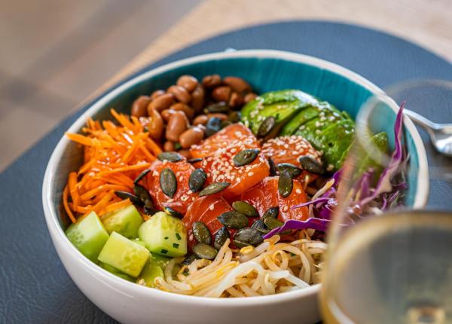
**Question:** From where this photo was taken, how far away is the cooked bean at x=155, y=124?
1. 27 centimetres
2. 46 centimetres
3. 77 centimetres
4. 129 centimetres
**Answer:** 2.

**Question:** 20 centimetres: is the diced cucumber at x=88, y=236 farther than that from the camera?
1. No
2. Yes
**Answer:** 2.

**Question:** Tell me the distance from the viewpoint to the pumpkin seed at x=214, y=188.
1. 40 centimetres
2. 71 centimetres
3. 23 centimetres
**Answer:** 1.

